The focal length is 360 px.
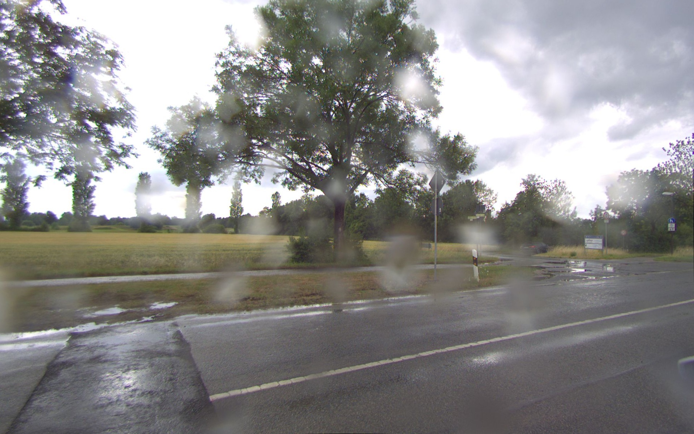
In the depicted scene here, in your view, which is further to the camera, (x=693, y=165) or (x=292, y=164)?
(x=693, y=165)

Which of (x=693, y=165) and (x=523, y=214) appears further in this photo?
(x=523, y=214)

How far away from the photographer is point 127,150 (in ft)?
52.5

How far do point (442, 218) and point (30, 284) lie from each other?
200ft

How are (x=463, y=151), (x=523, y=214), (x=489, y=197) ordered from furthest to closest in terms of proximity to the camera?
(x=489, y=197)
(x=523, y=214)
(x=463, y=151)

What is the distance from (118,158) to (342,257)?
1140cm

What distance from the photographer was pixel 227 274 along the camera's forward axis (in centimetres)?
1036

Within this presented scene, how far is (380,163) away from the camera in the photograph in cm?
1867

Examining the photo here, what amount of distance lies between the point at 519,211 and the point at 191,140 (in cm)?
5028

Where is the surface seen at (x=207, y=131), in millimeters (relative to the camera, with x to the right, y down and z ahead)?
(-6220, -3690, 15570)

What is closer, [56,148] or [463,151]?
[56,148]

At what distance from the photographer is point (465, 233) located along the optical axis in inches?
2514

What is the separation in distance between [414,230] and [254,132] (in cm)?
6693

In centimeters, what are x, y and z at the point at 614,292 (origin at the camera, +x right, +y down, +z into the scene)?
(634, 167, 853)

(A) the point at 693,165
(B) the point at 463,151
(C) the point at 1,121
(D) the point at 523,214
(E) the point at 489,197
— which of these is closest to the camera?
(C) the point at 1,121

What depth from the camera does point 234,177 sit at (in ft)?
70.8

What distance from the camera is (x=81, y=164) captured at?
1420 centimetres

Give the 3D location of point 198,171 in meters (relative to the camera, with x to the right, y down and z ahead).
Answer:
(-5.95, -1.81, 14.01)

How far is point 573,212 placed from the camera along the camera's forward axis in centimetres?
5299

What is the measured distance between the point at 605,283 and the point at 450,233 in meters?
56.8

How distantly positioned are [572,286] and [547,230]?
48138 millimetres

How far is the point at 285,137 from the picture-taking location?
14825mm

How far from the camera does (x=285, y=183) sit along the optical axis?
2380 centimetres
